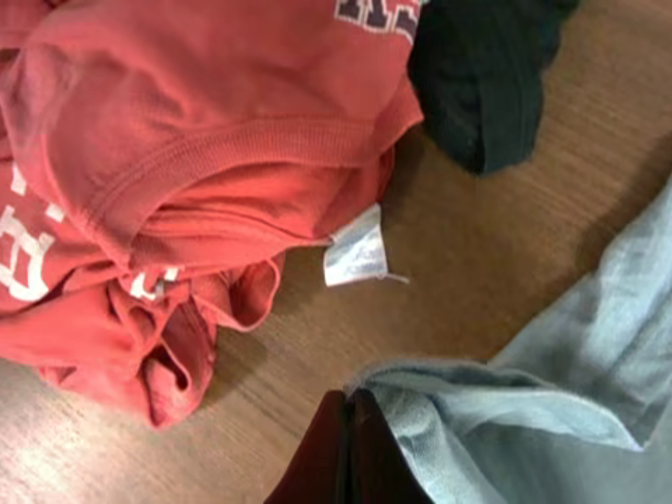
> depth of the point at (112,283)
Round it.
The depth is 19 cm.
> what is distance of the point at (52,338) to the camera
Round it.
Somewhere near 20 cm.
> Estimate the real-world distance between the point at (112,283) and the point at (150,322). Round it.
Just about 3 cm.
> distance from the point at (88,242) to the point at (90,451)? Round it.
Around 14 cm, point to point.
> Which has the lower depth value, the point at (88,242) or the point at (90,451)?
It's the point at (88,242).
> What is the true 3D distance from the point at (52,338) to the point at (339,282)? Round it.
They're about 13 cm apart.
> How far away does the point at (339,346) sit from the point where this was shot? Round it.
I'd say 23 cm.
